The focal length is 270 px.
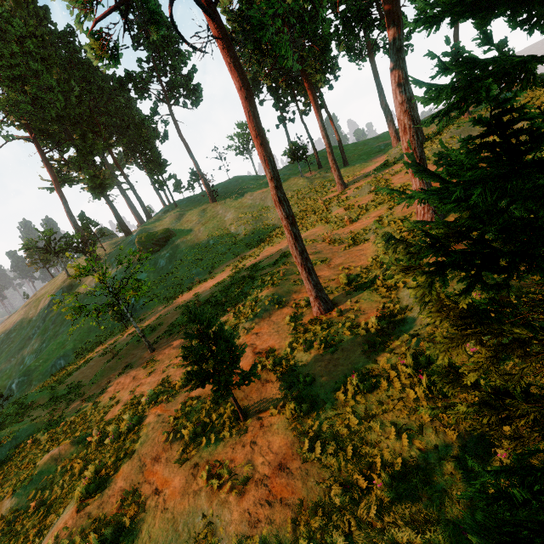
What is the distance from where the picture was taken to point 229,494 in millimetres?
5789

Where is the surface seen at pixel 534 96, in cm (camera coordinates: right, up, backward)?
(2153, 1441, -2233)

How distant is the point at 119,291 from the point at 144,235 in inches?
1016

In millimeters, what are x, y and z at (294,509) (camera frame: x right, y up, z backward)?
(422, -4452, -5098)

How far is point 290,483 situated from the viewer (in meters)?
5.50

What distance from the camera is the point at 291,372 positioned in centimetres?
852

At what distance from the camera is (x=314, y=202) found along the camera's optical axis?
31.5 meters

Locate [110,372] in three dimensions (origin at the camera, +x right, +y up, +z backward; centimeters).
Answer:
(-1142, -711, -1919)

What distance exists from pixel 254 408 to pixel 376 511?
415 centimetres

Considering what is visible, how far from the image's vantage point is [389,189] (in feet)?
7.65

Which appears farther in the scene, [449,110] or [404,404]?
[404,404]

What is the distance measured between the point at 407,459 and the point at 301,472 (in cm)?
211

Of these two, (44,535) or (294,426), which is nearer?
(294,426)

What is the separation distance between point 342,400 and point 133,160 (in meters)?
72.1

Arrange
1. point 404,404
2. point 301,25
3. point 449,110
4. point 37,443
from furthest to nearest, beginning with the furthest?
point 301,25 → point 37,443 → point 404,404 → point 449,110

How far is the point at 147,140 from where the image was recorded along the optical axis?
168ft

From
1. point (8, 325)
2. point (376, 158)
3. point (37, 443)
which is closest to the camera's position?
point (37, 443)

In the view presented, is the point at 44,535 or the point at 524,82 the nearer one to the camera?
the point at 524,82

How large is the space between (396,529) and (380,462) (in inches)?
40.3

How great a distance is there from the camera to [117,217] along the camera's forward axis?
57.2 m

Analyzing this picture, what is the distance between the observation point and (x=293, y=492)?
5.34 metres

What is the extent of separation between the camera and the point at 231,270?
90.3 feet

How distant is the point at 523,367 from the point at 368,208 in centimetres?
2023
